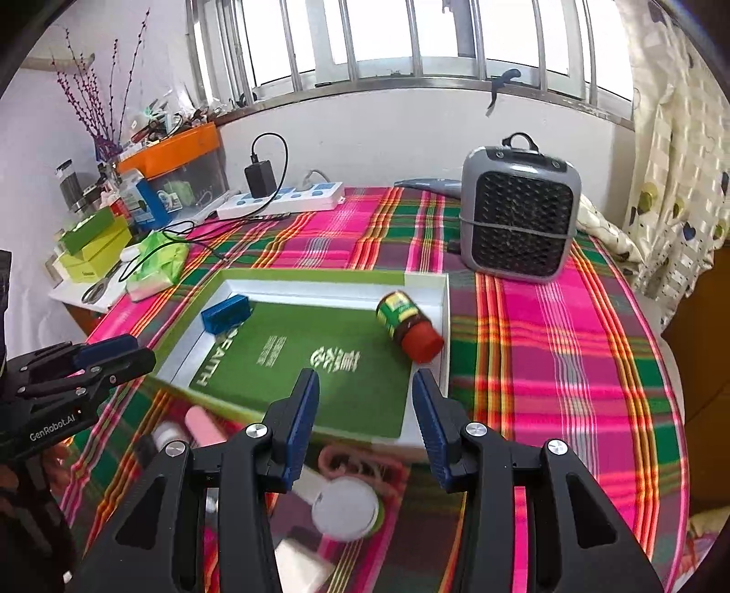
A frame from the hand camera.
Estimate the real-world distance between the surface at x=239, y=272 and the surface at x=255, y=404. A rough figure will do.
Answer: approx. 15 cm
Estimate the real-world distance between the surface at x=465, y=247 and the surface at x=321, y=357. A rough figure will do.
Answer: approx. 17 cm
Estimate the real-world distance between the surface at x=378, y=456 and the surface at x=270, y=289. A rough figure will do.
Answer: approx. 20 cm
